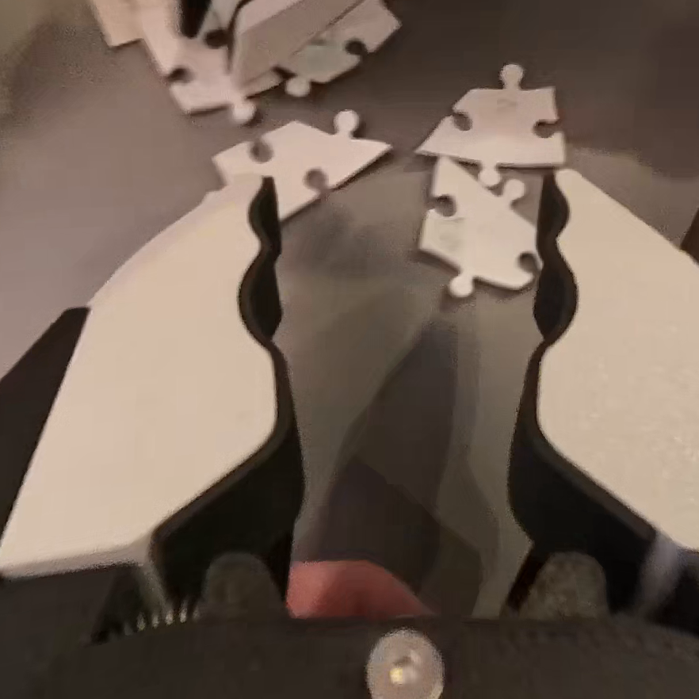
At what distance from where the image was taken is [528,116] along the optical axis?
16.4 centimetres

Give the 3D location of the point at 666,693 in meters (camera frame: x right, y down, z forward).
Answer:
(0.024, 0.025, 0.051)

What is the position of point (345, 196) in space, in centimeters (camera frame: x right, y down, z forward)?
(-0.1, -4.1, 16.2)

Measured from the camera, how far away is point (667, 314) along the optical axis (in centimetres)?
8.5

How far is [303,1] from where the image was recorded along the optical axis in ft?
0.404

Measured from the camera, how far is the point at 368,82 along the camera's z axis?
0.164m

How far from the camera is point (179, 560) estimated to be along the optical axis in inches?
2.80

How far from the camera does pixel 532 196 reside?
165 millimetres

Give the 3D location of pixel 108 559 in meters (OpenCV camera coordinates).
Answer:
(-0.022, 0.019, 0.068)

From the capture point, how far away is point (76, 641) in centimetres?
6.2

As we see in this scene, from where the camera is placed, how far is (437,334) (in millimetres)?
161

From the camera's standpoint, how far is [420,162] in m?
0.164
